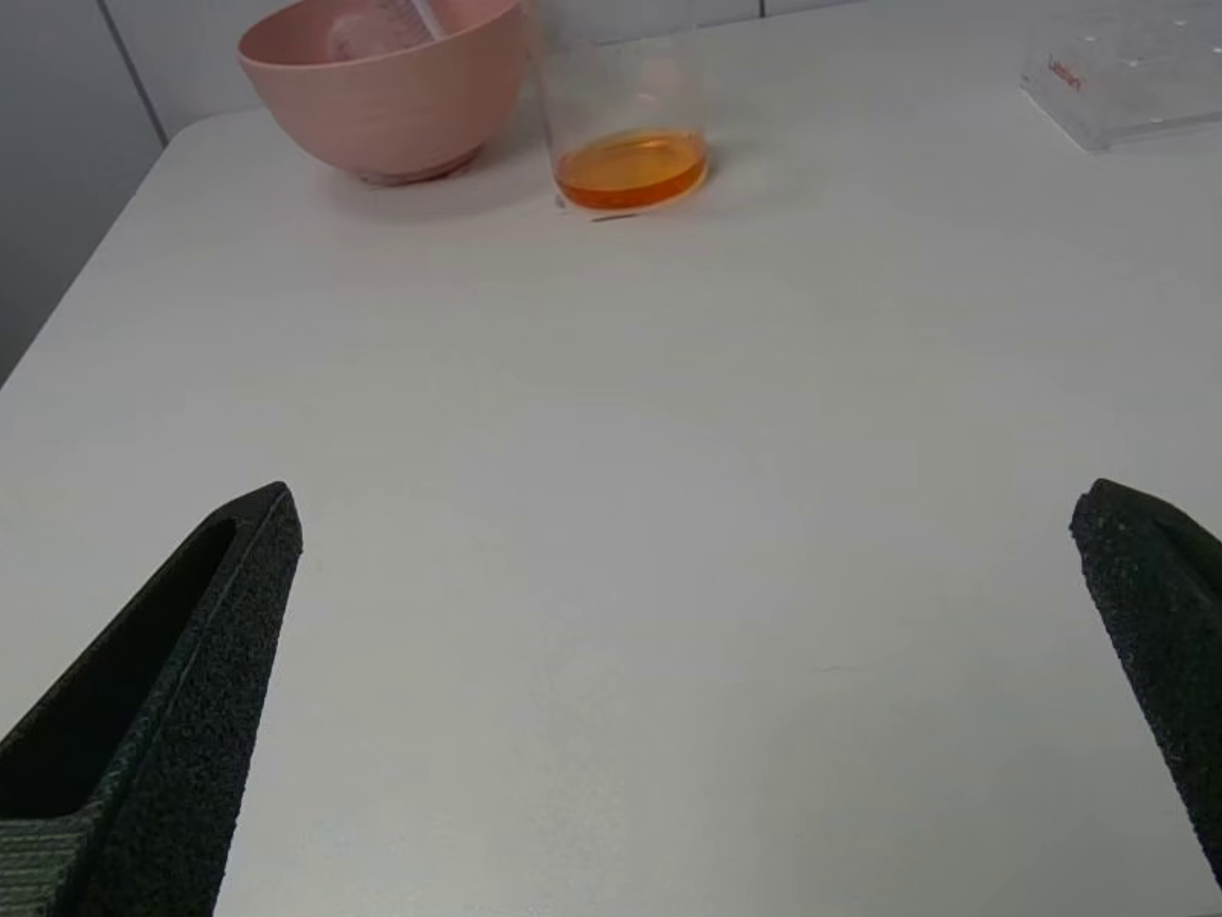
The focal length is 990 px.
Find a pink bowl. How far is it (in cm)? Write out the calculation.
Position in the image: (397, 116)
Edges: (257, 91), (518, 91)
Apparent span = 518 − 257 = 261 px
Physical span ≈ 12.5 cm
Distance = focal length × physical span ÷ apparent span = 990 × 12.5 ÷ 261 = 47.4 cm
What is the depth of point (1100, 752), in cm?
23.3
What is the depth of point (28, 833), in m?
0.071
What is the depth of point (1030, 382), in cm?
32.8
